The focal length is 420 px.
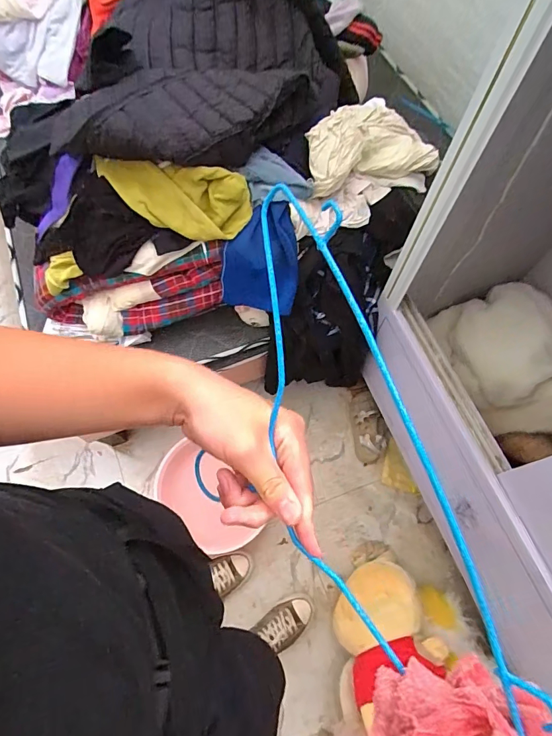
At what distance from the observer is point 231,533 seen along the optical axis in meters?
1.19

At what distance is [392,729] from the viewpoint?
26.6 centimetres

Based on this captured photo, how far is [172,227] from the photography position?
919 millimetres

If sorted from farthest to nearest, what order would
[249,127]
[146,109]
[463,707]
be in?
[249,127] > [146,109] > [463,707]

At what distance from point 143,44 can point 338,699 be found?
1615 millimetres

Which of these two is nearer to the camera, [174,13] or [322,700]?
[174,13]

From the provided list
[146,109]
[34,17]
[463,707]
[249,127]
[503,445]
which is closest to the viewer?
[463,707]

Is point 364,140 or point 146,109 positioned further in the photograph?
point 364,140

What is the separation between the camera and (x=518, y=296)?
3.741 ft

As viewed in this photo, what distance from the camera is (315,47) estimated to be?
1038 millimetres

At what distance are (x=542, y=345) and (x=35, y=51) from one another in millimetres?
1733

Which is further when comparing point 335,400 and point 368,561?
point 335,400

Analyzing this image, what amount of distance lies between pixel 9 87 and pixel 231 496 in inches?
70.69

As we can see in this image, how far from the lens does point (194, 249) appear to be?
0.95 meters

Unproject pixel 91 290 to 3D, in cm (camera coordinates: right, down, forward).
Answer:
(-45.3, -19.0, 103.7)

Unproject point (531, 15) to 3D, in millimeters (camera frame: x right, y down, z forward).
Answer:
(305, -422, 505)

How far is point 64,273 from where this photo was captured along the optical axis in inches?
37.99

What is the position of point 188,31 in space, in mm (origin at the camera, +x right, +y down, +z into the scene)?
(-196, -750, 941)

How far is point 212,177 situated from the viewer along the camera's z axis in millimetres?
880

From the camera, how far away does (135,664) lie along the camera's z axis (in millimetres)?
298

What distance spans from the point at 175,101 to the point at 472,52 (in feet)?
3.46

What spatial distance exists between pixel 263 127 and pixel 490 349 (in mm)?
802

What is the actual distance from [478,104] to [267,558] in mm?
1233
